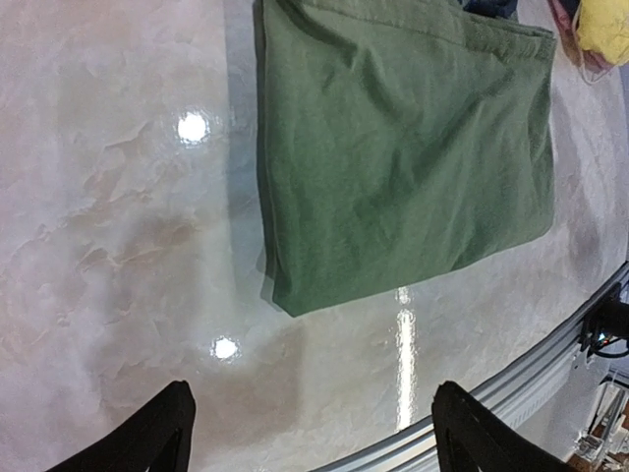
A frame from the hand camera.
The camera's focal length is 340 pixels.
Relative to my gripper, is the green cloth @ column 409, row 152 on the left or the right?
right
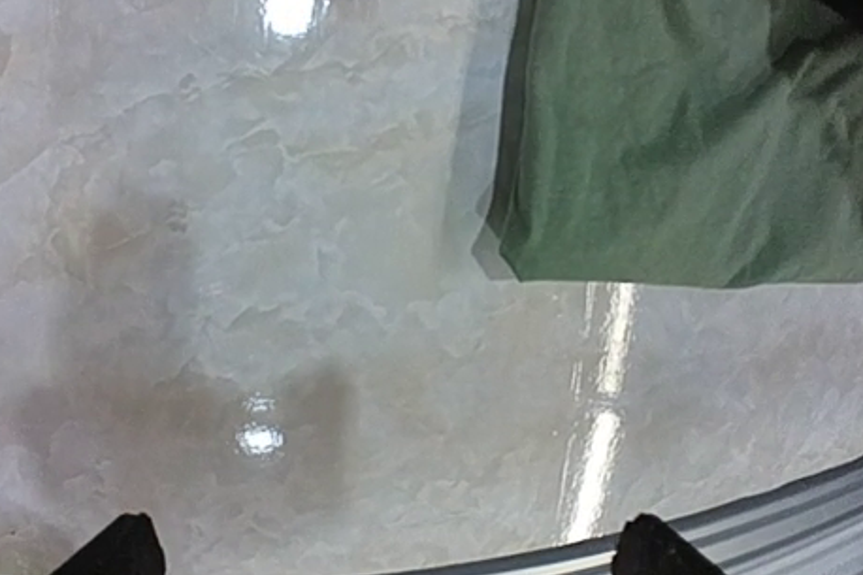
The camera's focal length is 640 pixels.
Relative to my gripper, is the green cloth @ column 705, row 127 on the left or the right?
right
